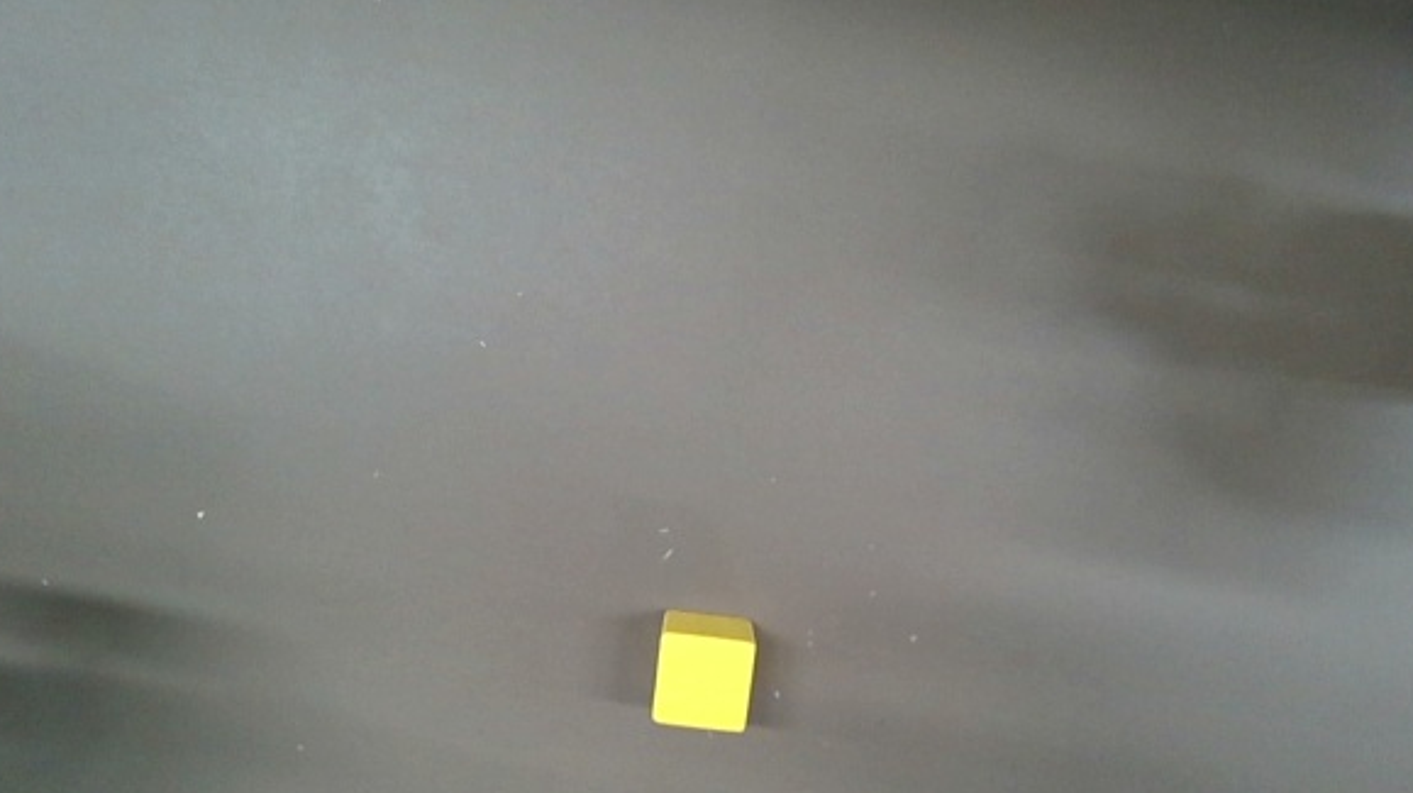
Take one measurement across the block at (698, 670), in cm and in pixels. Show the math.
True size: about 5.3 cm
Edges: (654, 665), (754, 677)
Size in the image = sqrt((754 - 654)^2 + (677 - 665)^2) = 101 px
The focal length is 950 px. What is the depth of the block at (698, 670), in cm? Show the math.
Distance = focal length * true size / size in the image = 950 * 5.3 / 101 = 49.9 cm
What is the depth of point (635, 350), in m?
0.524
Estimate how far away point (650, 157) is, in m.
0.511
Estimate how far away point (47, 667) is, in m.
0.556
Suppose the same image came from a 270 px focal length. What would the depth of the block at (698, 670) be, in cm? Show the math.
Distance = focal length * true size / size in the image = 270 * 5.3 / 101 = 14.2 cm
